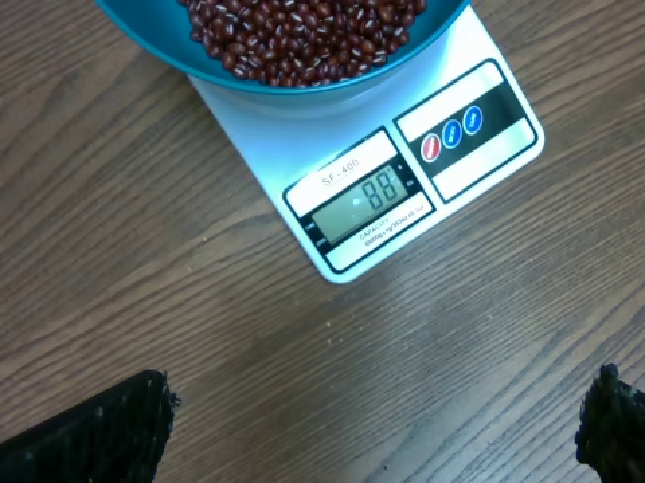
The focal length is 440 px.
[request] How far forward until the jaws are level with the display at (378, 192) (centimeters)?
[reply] 16 cm along the approach axis.
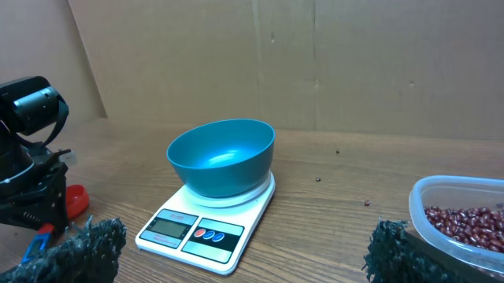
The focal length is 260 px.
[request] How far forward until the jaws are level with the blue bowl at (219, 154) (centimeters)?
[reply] 35 cm along the approach axis.
